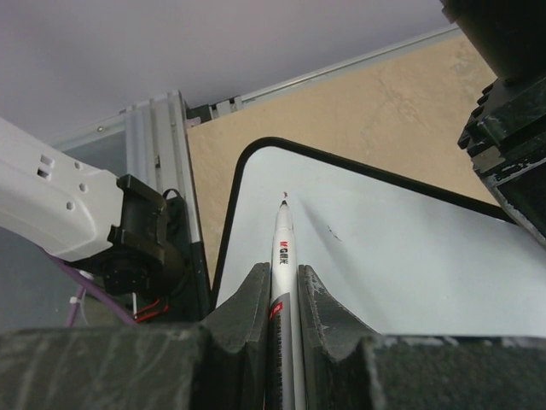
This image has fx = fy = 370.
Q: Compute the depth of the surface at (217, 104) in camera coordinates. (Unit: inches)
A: I'd estimate 23.1 in.
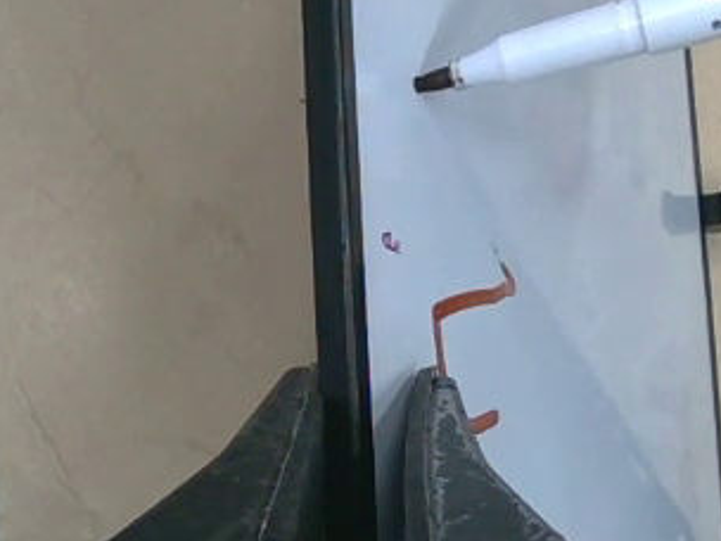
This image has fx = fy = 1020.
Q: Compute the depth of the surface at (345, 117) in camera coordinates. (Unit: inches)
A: I'd estimate 5.2 in.
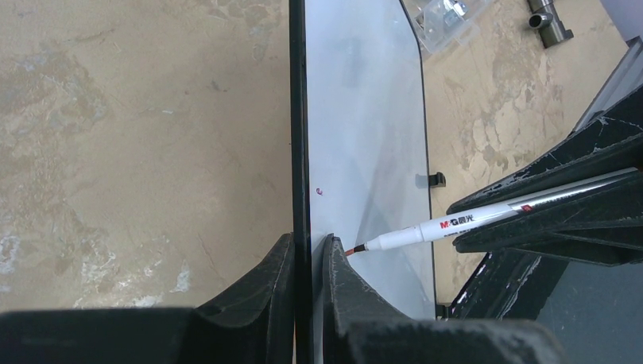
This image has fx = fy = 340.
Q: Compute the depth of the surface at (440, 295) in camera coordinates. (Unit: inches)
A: I'd estimate 16.1 in.
